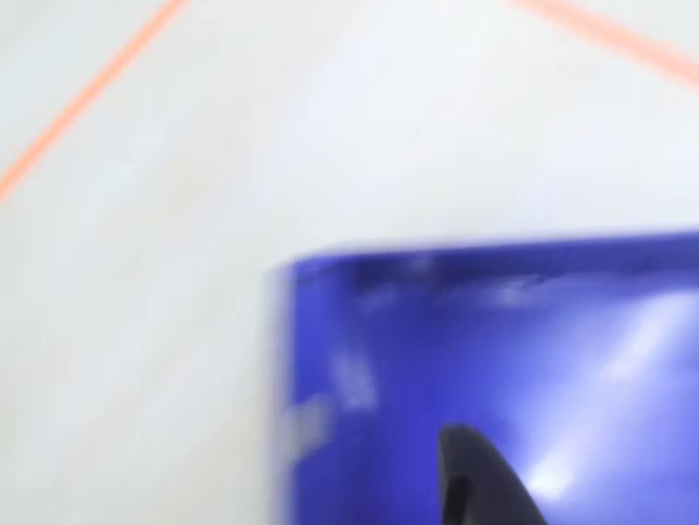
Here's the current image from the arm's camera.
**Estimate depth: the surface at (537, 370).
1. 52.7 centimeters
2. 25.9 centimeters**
2

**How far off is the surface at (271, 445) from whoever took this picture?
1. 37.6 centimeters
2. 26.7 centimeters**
2

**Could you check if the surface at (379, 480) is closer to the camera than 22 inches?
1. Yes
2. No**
1

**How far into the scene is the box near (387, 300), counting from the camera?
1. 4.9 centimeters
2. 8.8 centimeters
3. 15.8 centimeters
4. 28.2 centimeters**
4

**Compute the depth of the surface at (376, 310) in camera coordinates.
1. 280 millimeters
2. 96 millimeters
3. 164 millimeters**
1

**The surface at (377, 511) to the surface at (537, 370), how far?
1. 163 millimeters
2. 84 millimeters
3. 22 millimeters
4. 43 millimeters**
2

